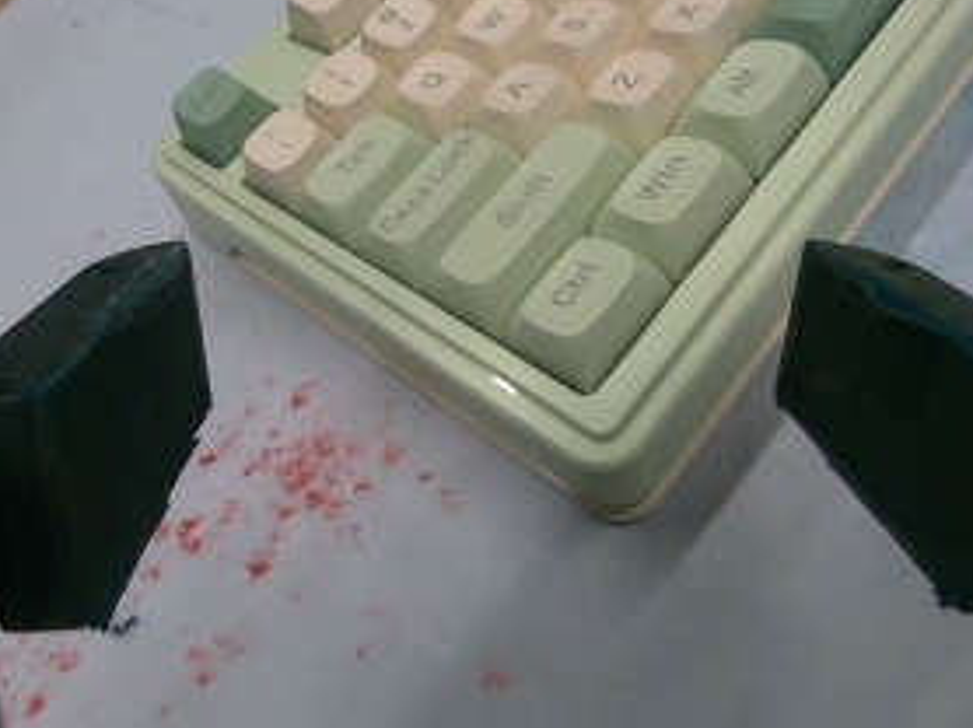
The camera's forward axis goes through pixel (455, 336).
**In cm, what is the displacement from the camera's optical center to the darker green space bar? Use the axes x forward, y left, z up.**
(12.8, -6.3, 5.5)

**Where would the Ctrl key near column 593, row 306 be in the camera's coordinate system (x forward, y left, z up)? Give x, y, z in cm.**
(11.5, -2.1, 0.5)

